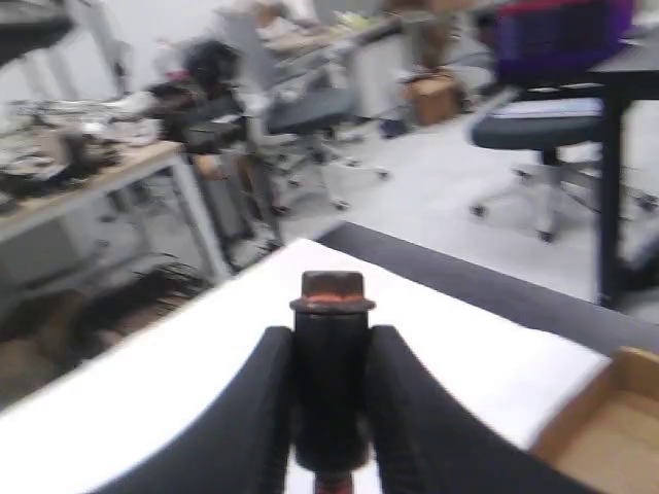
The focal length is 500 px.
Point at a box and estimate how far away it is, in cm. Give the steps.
Pixel: (434, 95)
Endpoints: (413, 106), (459, 90)
Apparent size = √((459 - 413)² + (106 - 90)²) = 49 px
True size ≈ 31.2 cm
Distance from the camera = focal length × true size / apparent size = 500 × 31.2 / 49 = 318.4 cm
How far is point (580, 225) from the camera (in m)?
1.85
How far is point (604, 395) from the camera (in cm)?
40.9
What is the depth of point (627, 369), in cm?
41.2
